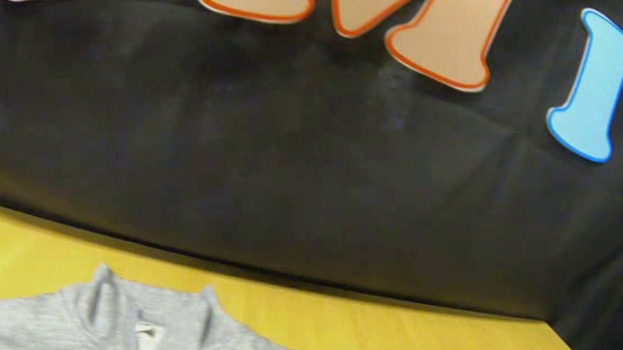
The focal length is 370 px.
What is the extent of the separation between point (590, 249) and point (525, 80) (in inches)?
12.03

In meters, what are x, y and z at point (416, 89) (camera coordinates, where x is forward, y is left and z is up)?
(0.372, -0.107, 0.109)

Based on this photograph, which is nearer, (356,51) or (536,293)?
(356,51)

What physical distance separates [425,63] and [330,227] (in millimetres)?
232

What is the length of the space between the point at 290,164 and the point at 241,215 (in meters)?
0.081

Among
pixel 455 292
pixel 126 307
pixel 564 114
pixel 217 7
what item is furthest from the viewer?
pixel 455 292

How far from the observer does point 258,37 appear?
33.9 cm

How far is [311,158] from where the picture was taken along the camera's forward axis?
1.243 ft

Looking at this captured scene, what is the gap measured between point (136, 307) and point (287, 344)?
6.04 inches

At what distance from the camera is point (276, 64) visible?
35.0 centimetres

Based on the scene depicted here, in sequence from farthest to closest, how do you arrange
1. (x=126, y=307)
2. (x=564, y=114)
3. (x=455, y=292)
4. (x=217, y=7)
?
1. (x=455, y=292)
2. (x=564, y=114)
3. (x=217, y=7)
4. (x=126, y=307)

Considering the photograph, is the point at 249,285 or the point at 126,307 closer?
the point at 126,307

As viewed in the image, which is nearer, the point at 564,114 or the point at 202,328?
the point at 202,328

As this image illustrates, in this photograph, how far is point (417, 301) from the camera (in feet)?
1.463

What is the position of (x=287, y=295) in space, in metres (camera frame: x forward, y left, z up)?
(0.399, 0.031, -0.157)

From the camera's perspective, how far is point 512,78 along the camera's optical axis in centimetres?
37.3

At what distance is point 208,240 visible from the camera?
0.391 meters

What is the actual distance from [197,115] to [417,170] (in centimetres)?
24.5

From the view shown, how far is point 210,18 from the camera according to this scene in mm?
324

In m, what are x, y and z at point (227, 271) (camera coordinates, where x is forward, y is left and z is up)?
(0.412, 0.105, -0.126)

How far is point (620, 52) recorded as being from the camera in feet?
1.100

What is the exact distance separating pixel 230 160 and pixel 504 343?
452mm

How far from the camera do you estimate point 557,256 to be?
41.8 centimetres
